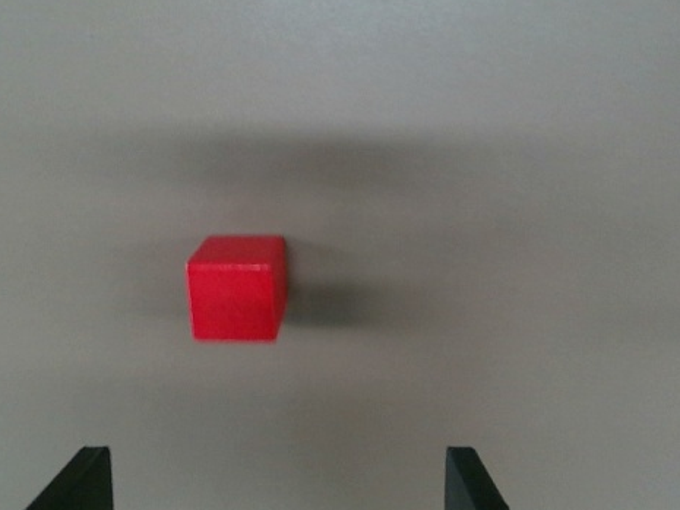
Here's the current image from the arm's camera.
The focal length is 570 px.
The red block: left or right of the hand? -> left
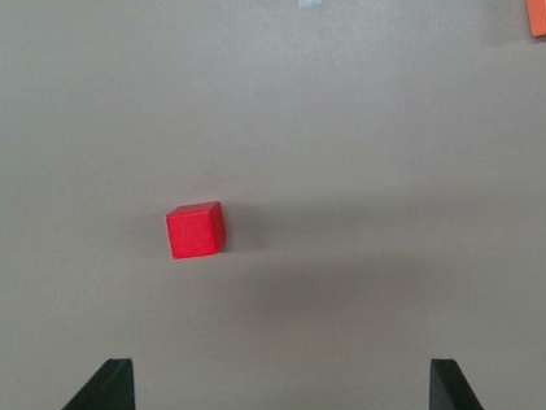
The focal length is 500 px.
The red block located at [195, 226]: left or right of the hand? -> left
